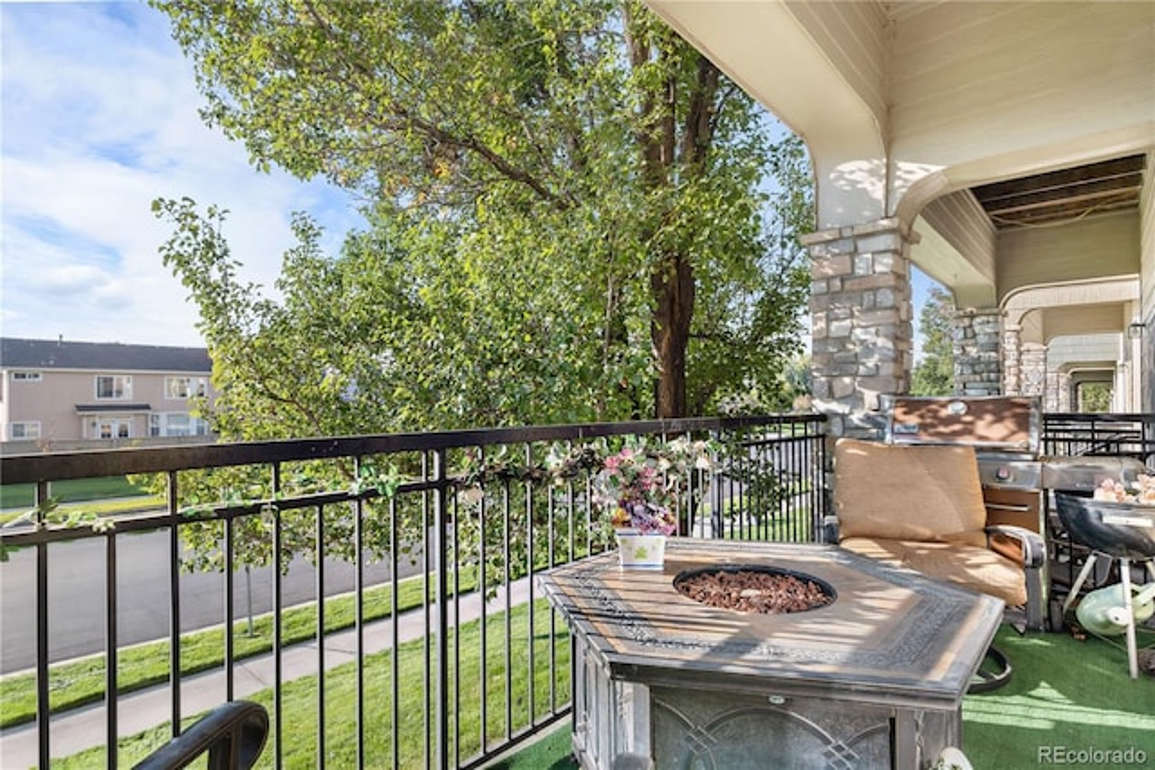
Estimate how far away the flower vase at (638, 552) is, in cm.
164.5
